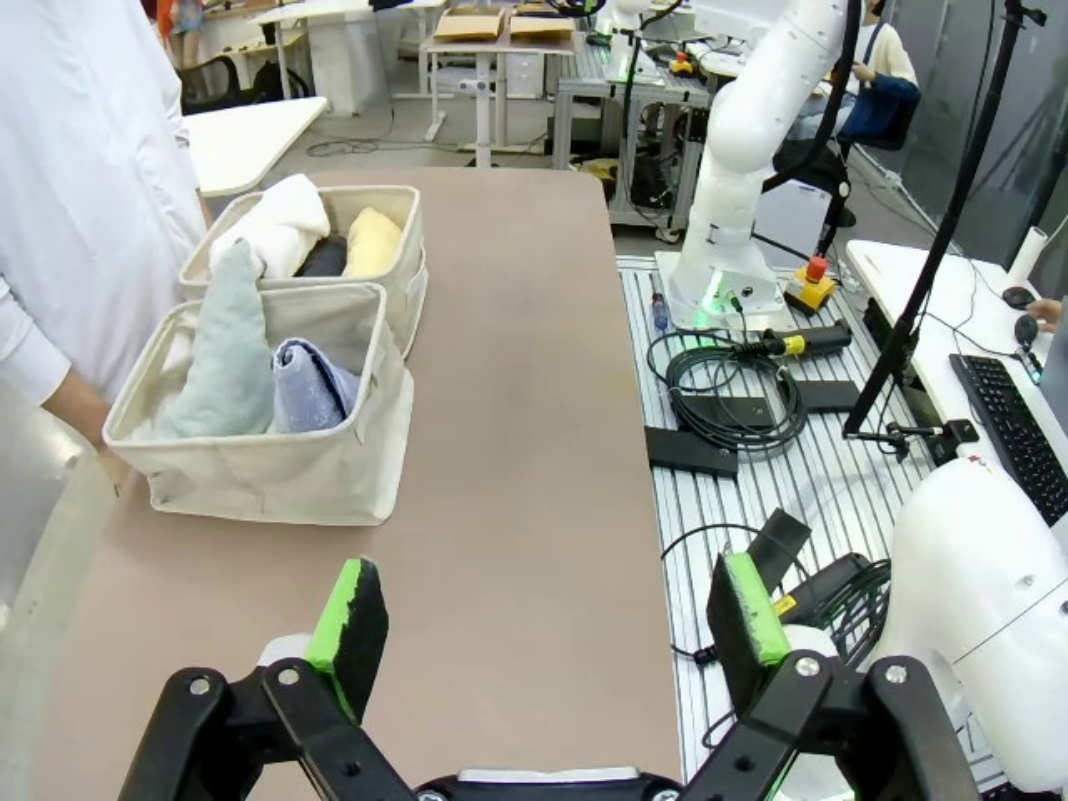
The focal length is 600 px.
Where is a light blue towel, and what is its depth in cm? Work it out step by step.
Pixel: (317, 391)
Edges: (316, 346), (316, 429)
Size in pixels = 429 - 346 = 83 px
Actual size: about 7.0 cm
Depth = focal length * actual size / size in pixels = 600 * 7.0 / 83 = 50.6 cm
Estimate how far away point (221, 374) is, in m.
0.568
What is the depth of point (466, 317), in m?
0.796
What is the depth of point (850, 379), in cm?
94.2
